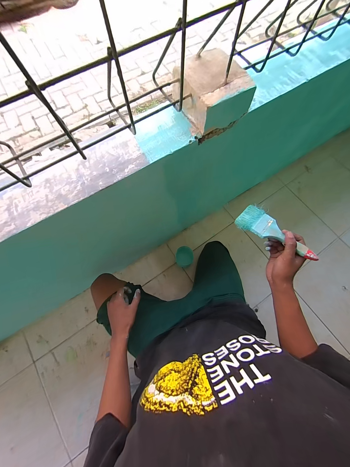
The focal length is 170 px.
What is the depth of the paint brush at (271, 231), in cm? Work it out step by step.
Edge pixels: (235, 219), (318, 258)
Real size across the view ≈ 22.1 cm
Size in pixels = √((318 − 235)² + (258 − 219)²) = 92 px
Distance from the camera = focal length × real size / size in pixels = 170 × 22.1 / 92 = 40.8 cm
